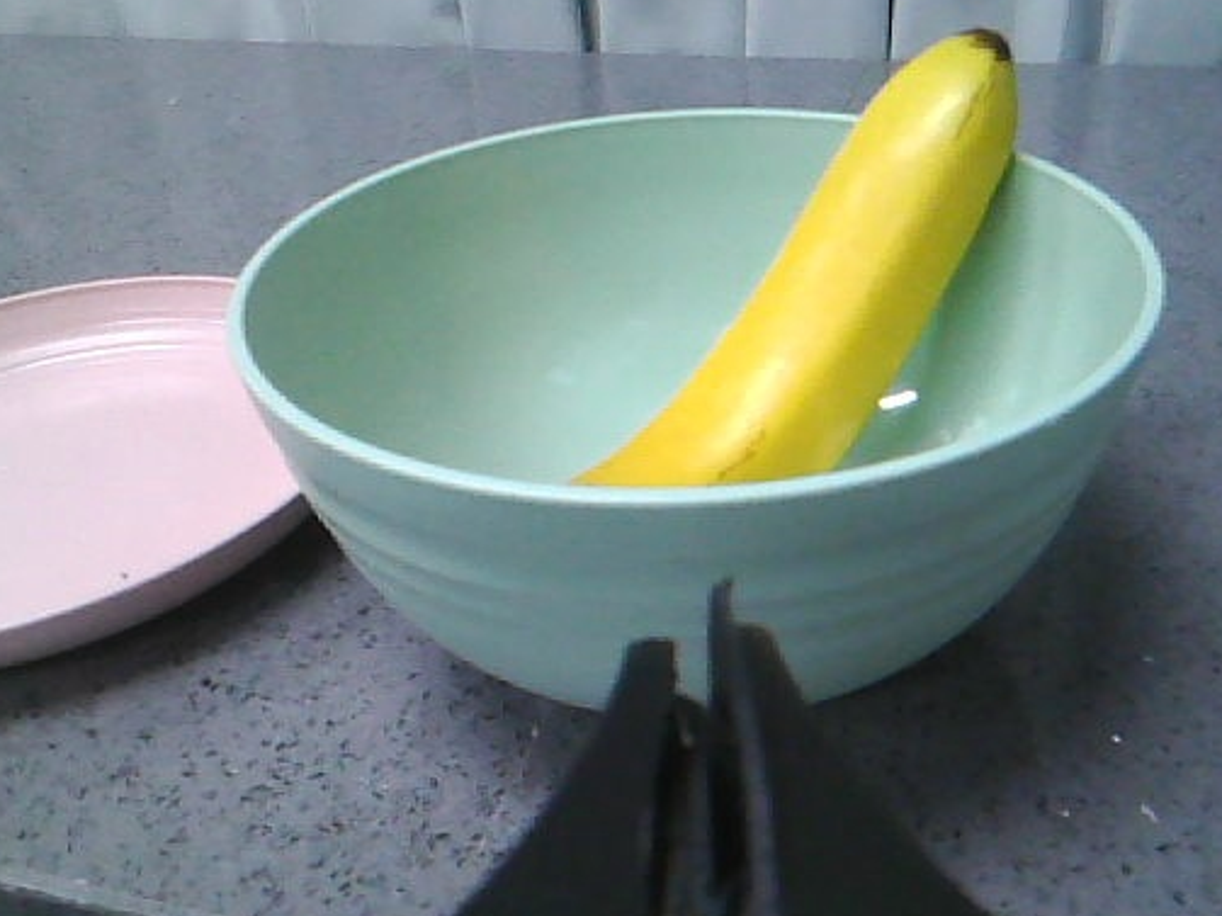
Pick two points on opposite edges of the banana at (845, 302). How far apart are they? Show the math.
Physical size ≈ 4.1 cm
Endpoints: (781, 252), (909, 352)
Size in pixels = √((909 - 781)² + (352 - 252)²) = 162 px
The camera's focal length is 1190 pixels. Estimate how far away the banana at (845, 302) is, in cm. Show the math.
Distance from the camera = focal length · physical size / size in pixels = 1190 · 4.1 / 162 = 30.1 cm
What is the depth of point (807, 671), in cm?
21.8
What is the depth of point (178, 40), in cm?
85.7
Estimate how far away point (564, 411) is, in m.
0.346
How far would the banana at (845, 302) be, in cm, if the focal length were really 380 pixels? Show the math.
Distance from the camera = focal length · physical size / size in pixels = 380 · 4.1 / 162 = 9.6 cm
